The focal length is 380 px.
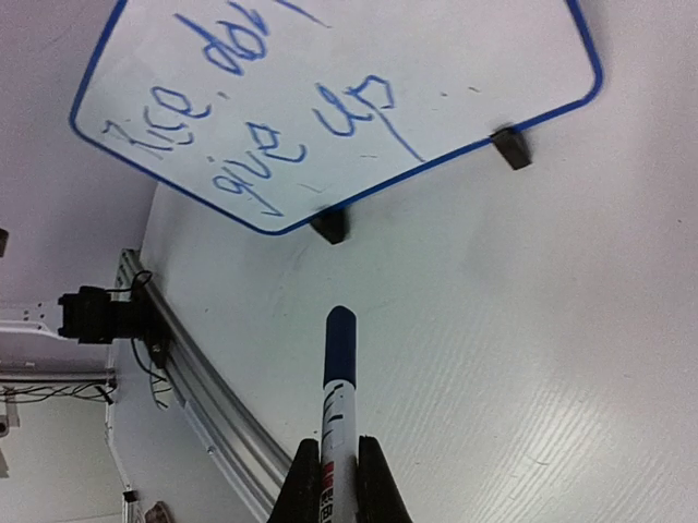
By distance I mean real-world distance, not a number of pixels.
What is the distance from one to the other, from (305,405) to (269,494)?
0.118 metres

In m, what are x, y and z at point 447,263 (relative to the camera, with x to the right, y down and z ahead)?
(0.072, 0.000, 0.247)

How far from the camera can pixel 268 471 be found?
1.133ft

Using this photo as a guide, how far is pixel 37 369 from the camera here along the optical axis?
0.621 meters

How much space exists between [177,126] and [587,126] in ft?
0.860

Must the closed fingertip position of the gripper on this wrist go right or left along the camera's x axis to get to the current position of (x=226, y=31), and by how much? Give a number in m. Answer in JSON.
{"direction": "left", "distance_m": 0.060}

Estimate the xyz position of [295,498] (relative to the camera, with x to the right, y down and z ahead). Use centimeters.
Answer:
(-0.9, 4.8, 6.6)

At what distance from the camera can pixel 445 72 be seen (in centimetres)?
17.2

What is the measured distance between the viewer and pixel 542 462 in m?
0.185

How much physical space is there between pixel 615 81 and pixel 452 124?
4.52 inches

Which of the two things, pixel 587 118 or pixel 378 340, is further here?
pixel 378 340

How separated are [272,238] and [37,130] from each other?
1.696ft

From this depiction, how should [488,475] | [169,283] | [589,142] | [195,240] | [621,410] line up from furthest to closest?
[169,283]
[195,240]
[488,475]
[589,142]
[621,410]

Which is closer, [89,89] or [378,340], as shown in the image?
[89,89]

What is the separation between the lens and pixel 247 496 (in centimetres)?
36.3

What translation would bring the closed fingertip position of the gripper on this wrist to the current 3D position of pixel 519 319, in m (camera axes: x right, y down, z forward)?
(0.106, -0.017, 0.116)

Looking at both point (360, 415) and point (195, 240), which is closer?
point (360, 415)

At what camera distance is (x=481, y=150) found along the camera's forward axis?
0.236 m

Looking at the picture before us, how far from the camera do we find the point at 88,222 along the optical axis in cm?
61.4

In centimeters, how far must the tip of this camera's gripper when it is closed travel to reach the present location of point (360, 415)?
20.3

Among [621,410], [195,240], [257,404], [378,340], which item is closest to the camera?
[621,410]

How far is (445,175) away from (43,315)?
0.570 meters

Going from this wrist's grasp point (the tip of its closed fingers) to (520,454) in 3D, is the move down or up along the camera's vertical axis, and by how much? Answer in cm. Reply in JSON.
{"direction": "down", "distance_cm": 6.8}

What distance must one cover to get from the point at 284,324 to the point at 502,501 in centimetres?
24.6

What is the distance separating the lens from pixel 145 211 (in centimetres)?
68.7

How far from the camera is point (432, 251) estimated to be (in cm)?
25.6

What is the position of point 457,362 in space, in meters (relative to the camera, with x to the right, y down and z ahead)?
(0.077, 0.065, 0.235)
